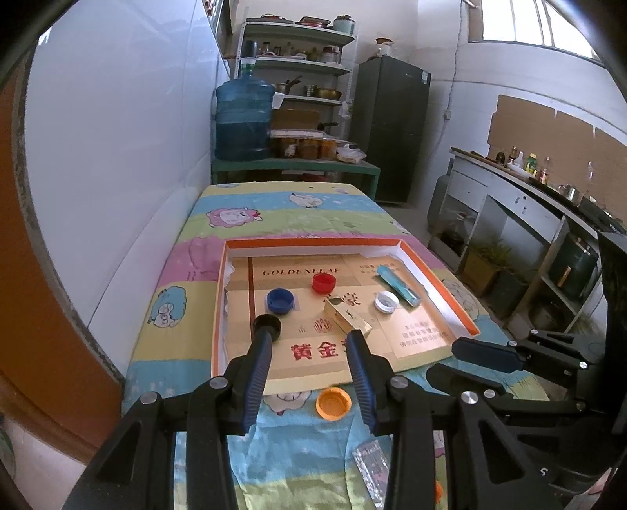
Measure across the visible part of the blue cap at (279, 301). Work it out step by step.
Actual size ~ 3.3 cm
Opposite edges: (265, 301), (294, 301)
Size in pixels = 294 - 265 = 29 px
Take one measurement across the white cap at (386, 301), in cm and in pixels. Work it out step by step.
Actual size ~ 3.2 cm
Opposite edges: (375, 295), (396, 308)
Size in pixels = sqrt((396 - 375)**2 + (308 - 295)**2) = 25 px
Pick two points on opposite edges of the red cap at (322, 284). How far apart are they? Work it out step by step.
Actual size ~ 3.1 cm
Opposite edges: (311, 284), (336, 284)
Size in pixels = 336 - 311 = 25 px
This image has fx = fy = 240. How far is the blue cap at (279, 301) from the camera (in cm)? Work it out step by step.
Distance from the camera = focal length * actual size / size in pixels = 240 * 3.3 / 29 = 27.3 cm
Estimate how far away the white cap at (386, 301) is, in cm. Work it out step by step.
Distance from the camera = focal length * actual size / size in pixels = 240 * 3.2 / 25 = 30.7 cm
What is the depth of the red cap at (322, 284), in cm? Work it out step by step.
Distance from the camera = focal length * actual size / size in pixels = 240 * 3.1 / 25 = 29.8 cm
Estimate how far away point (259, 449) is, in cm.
15.3
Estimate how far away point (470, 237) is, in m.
1.212
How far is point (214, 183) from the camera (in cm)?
94.2
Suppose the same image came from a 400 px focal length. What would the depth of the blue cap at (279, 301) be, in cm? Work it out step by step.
Distance from the camera = focal length * actual size / size in pixels = 400 * 3.3 / 29 = 45.5 cm
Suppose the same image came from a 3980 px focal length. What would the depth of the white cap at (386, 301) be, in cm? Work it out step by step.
Distance from the camera = focal length * actual size / size in pixels = 3980 * 3.2 / 25 = 509.4 cm
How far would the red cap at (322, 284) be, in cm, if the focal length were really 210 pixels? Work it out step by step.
Distance from the camera = focal length * actual size / size in pixels = 210 * 3.1 / 25 = 26.0 cm
